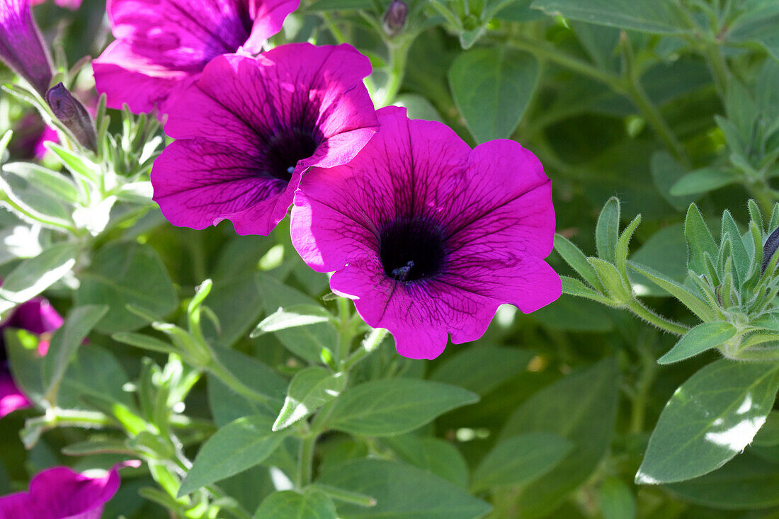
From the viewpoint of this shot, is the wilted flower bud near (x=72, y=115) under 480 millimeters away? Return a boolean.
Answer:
true
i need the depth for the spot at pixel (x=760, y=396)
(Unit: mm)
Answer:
~287 millimeters
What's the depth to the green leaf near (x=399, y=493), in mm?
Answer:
~306 millimeters
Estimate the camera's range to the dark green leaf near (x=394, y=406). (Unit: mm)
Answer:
~297 millimeters
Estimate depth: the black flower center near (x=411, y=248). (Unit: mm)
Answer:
~283 millimeters
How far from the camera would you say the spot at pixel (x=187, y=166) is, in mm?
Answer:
~268 millimeters
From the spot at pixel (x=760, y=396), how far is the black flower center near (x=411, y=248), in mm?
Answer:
~94 millimeters
